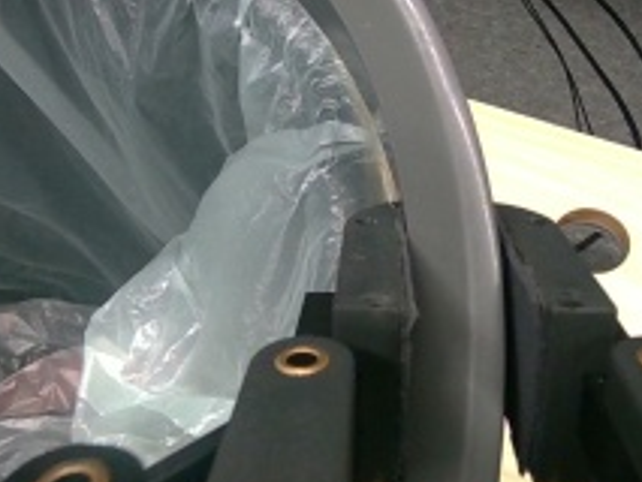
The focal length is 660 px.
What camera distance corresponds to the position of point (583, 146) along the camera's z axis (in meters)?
0.454

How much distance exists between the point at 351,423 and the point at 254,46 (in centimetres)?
13.5

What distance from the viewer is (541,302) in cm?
7.4

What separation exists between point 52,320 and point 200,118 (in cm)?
13.2

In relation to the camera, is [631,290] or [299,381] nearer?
[299,381]

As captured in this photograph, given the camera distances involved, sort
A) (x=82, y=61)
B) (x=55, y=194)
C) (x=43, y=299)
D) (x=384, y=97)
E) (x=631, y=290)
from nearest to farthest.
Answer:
(x=384, y=97) < (x=82, y=61) < (x=55, y=194) < (x=43, y=299) < (x=631, y=290)

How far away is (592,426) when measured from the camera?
73 millimetres

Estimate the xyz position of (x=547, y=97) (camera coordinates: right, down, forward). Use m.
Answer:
(0.459, -0.290, 1.275)

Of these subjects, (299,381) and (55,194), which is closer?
(299,381)

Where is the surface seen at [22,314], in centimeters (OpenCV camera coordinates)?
(-13.0, 3.2, 30.2)

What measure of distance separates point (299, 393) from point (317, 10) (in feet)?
0.255

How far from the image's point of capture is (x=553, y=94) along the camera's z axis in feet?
4.194

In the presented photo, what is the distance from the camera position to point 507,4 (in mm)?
1431

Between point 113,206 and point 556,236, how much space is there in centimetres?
22.6

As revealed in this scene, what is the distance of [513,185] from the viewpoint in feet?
1.467

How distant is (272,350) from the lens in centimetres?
7.3

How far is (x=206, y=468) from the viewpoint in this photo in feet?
0.231
